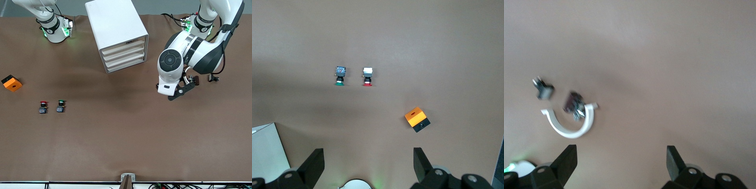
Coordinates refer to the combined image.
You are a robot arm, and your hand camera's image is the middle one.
Input: Distance from the green-capped button at <339, 75> to the point at <429, 33>?
Output: Roughly 40.8 cm
Input: How distant is the orange block at <417, 119> from the point at <463, 35>?
Output: Roughly 40.0 cm
Input: Estimate how far from the lens the red-capped button at <367, 76> is.
Output: Roughly 62.9 cm
Input: Depth of the green-capped button at <339, 75> from the viewer?
Output: Roughly 62.2 cm
Input: If I'm looking through this camera, how far away is the point at <397, 80>?
Output: Roughly 66.2 cm
Input: is the camera less than 33 cm away from the point at <304, 42>
Output: No
